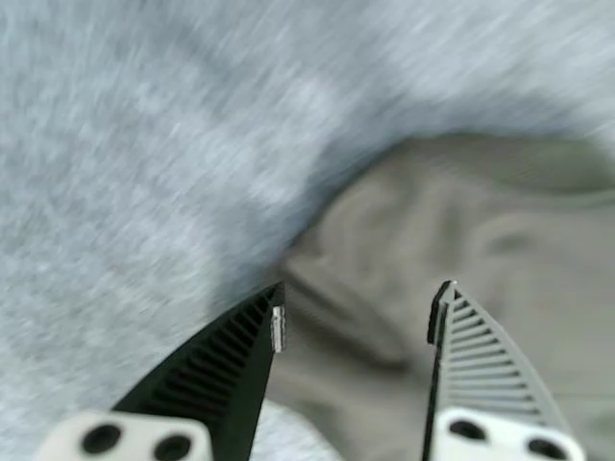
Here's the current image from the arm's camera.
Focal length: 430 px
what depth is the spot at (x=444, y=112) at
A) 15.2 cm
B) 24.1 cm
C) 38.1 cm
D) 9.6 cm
A
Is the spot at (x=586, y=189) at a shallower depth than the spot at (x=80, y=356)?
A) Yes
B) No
A
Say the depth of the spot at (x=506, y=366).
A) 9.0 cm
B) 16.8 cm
A
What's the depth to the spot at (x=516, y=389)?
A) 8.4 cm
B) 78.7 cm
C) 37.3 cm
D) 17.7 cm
A
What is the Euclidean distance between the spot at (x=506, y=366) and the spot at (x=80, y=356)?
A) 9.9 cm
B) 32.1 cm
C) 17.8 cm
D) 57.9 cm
C
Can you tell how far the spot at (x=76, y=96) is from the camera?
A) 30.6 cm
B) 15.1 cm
B
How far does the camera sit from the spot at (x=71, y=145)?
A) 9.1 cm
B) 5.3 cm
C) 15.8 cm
C
